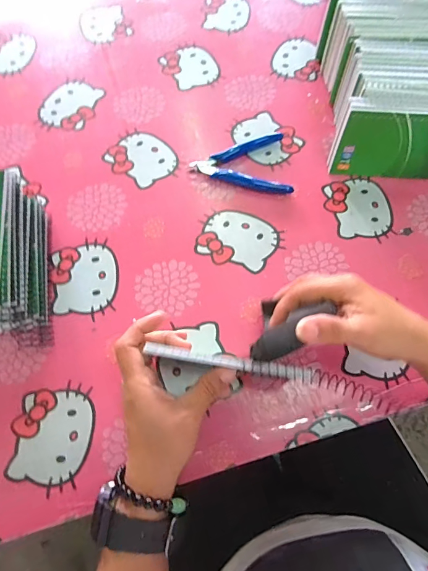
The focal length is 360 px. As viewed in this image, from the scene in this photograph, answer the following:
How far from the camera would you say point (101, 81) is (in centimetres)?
48.7

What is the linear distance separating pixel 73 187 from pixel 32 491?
0.314m

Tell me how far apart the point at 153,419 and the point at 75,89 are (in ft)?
1.458

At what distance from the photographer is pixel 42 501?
30.6cm

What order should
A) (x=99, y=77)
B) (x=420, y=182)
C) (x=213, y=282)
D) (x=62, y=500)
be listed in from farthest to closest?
(x=99, y=77) → (x=420, y=182) → (x=213, y=282) → (x=62, y=500)

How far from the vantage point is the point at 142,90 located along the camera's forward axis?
482mm

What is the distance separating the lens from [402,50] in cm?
40.1

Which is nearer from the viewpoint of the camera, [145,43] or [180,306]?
[180,306]

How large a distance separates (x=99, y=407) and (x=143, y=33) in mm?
516

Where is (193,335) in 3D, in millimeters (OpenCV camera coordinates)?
(-20, 50, 362)

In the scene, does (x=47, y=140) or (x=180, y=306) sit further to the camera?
(x=47, y=140)

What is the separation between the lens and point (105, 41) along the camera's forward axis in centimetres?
51.8

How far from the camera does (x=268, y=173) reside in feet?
1.431

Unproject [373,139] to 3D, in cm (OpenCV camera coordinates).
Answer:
(17.4, -16.0, 39.4)

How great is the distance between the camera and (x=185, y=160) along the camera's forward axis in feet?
1.442

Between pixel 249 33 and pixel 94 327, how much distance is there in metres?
0.478

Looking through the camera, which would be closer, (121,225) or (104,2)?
(121,225)

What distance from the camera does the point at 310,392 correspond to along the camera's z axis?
34.3 centimetres

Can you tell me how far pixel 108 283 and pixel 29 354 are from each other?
0.102 metres

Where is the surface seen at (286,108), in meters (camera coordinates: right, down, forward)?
(0.095, -0.232, 0.472)

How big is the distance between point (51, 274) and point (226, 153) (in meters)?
0.247

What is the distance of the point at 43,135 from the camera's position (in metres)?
0.454

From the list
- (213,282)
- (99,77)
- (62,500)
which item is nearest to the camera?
(62,500)
